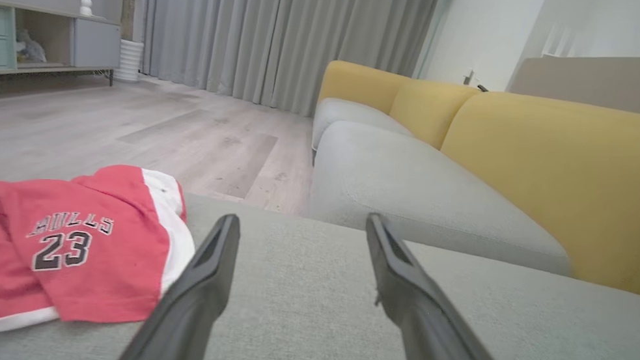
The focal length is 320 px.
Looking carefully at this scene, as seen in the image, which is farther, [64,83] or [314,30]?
[314,30]

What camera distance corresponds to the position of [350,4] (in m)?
3.375

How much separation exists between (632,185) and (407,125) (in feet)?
5.204

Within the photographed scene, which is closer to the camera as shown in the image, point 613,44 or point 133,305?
point 133,305

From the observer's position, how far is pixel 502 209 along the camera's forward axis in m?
0.821

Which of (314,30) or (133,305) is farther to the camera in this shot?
(314,30)

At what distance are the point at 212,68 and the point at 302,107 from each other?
1.084 meters

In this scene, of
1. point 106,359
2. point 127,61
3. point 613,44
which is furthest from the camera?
point 127,61

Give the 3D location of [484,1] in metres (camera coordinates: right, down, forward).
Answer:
(1.156, -1.261, 2.347)

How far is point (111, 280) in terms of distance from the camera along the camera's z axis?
0.217 meters

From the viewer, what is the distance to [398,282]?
0.256ft

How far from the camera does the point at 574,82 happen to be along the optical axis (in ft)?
4.466

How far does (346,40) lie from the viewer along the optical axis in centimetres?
348.3

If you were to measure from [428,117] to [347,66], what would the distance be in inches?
50.63

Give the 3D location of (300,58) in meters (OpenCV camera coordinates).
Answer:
(-0.218, -1.315, 3.523)

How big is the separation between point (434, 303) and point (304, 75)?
12.171 ft

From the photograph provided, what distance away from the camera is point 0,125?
1.292 meters

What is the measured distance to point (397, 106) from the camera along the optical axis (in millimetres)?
2610

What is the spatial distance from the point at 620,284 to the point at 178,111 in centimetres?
250.6

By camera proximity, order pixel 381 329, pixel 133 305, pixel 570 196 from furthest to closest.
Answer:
1. pixel 570 196
2. pixel 381 329
3. pixel 133 305

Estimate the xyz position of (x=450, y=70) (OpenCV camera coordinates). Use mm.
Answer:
(1020, -860, 2605)

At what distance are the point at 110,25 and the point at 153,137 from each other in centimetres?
130.1

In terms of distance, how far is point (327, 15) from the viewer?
11.146 feet
